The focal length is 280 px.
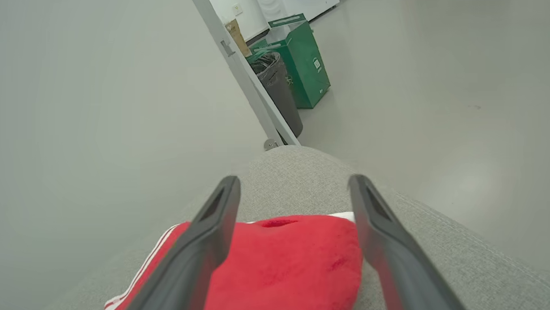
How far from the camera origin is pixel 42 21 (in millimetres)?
441

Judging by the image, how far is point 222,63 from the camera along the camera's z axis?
1.976 feet

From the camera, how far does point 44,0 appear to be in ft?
1.414

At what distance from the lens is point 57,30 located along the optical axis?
45.5cm

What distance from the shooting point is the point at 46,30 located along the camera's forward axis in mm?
448

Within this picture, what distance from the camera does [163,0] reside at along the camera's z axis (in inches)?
19.74
